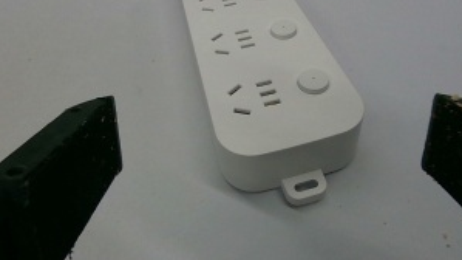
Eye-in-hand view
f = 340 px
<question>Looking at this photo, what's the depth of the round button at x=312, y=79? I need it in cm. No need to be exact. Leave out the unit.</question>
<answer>16</answer>
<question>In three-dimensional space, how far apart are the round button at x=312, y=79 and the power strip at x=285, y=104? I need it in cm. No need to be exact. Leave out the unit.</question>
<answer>2</answer>
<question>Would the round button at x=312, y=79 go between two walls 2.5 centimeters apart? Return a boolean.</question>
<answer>true</answer>
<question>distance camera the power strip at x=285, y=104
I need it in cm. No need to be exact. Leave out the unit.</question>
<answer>15</answer>
